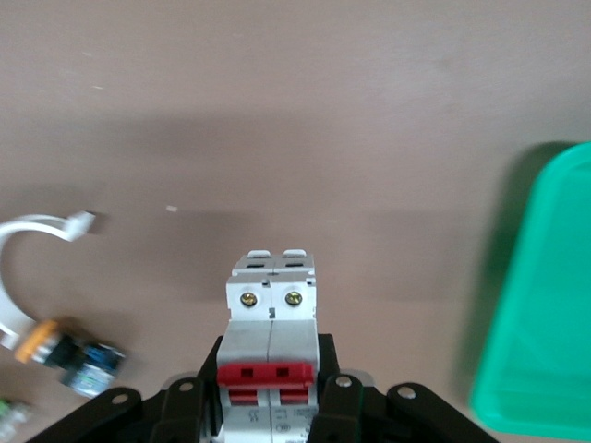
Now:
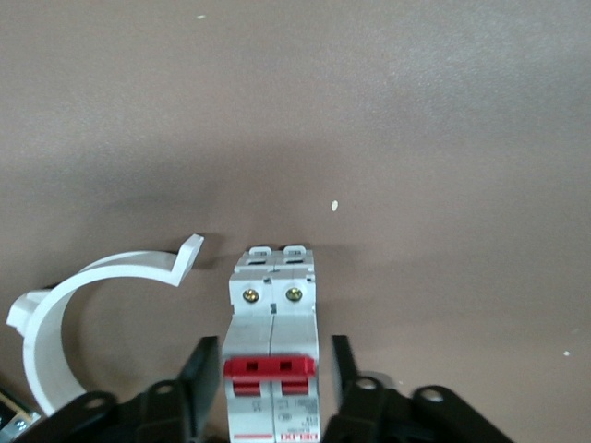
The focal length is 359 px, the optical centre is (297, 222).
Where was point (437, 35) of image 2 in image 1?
[236, 120]
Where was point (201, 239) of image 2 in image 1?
[91, 215]
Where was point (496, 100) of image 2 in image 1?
[270, 162]
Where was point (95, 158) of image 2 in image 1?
[30, 156]
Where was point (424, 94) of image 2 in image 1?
[228, 152]
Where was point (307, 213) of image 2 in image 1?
[157, 210]
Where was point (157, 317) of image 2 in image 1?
[62, 259]
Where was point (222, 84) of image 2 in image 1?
[110, 127]
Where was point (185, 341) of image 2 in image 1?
[78, 277]
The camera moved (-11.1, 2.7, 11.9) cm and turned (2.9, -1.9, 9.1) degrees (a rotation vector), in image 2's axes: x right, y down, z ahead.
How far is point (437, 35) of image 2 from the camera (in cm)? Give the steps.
Same point in image 1: (236, 120)
Lens distortion: small
Corrected for the turn = (236, 120) rotated by (-2.9, 1.9, -9.1) degrees = (235, 150)
Shift in x = 235 - 437 = -202 px
Pixels from centre = 235 - 297 = -62 px
Depth = (focal length · move right - pixels from centre · move ahead) / shift = (359 · (-11.1) - (-62) · 11.9) / (-202) = (-3984.9 - (-737.8)) / (-202) = -3247.1 / (-202) = 16.1 cm
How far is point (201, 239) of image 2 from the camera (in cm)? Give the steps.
Same point in image 1: (91, 215)
Lens distortion: small
Corrected for the turn = (91, 215) rotated by (-2.9, 1.9, -9.1) degrees = (109, 264)
Shift in x = 109 - 201 = -92 px
Pixels from centre = 109 - 297 = -188 px
Depth = (focal length · move right - pixels from centre · move ahead) / shift = (359 · (-11.1) - (-188) · 11.9) / (-92) = (-3984.9 - (-2237.2)) / (-92) = -1747.7 / (-92) = 19.0 cm
